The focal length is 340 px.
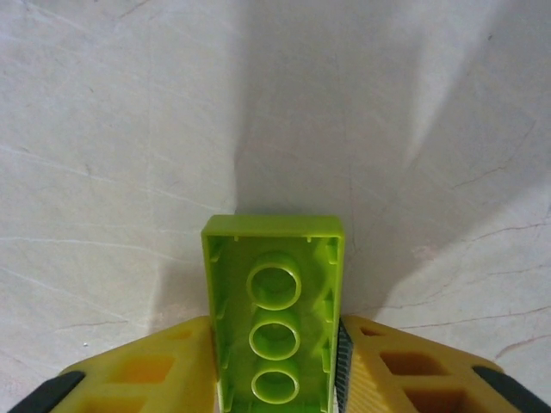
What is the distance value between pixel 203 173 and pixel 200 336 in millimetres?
39

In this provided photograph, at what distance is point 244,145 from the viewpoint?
0.266ft

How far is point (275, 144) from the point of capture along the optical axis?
8.1 cm

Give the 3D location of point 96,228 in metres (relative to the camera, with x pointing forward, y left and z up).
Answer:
(0.092, 0.048, -0.006)

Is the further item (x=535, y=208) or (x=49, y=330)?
(x=49, y=330)

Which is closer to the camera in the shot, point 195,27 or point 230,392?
point 195,27

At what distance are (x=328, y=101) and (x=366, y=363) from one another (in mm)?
56

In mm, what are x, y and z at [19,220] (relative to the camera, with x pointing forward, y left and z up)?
(92, 69, -4)

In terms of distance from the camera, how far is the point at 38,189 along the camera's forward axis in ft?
0.290

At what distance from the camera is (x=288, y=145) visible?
0.264ft

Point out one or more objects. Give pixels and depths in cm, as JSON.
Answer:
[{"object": "lime brick", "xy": [274, 318], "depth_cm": 8.2}]

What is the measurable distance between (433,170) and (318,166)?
2.7 centimetres

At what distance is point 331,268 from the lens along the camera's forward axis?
81mm

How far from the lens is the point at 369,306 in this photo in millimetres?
95

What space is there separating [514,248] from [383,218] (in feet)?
0.116

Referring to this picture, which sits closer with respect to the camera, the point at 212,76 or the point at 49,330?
the point at 212,76

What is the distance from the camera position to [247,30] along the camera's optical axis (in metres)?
0.072

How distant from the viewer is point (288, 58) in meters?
0.074
